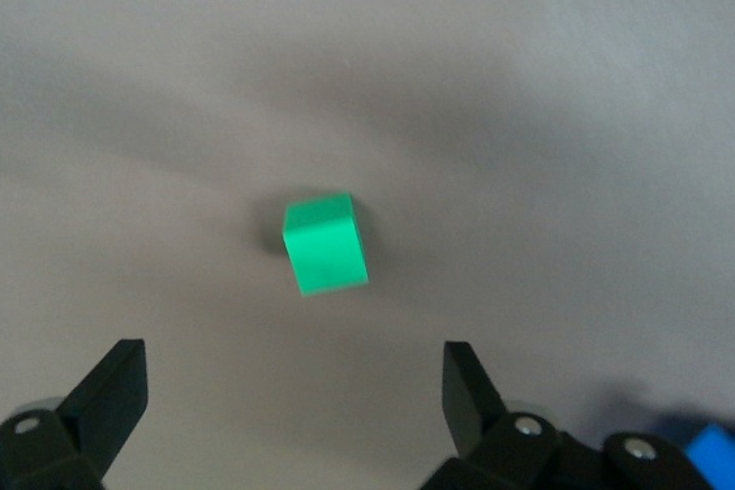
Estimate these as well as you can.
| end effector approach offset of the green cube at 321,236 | 3 inches |
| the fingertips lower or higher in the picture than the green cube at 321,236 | lower |
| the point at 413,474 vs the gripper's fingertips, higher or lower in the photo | lower |
